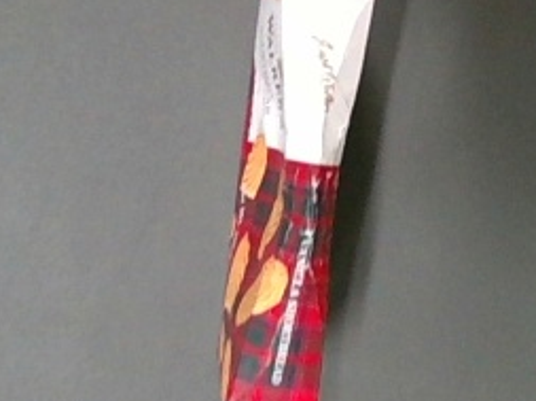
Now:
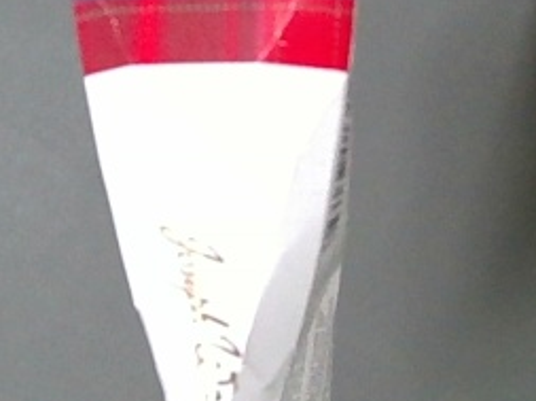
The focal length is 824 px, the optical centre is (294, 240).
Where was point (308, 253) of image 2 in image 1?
moved
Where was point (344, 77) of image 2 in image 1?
moved
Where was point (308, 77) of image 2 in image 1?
moved
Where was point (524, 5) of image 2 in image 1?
out of view
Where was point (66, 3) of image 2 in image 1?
out of view
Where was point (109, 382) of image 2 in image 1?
out of view
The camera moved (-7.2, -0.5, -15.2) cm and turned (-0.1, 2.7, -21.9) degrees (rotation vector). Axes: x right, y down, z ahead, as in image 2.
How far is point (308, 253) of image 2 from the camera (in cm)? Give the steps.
Same point in image 1: it moved, so can't triangulate
Depth by eye ≈ 12.3 cm
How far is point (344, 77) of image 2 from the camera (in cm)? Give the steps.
Same point in image 1: it moved, so can't triangulate
Depth by eye ≈ 12.1 cm
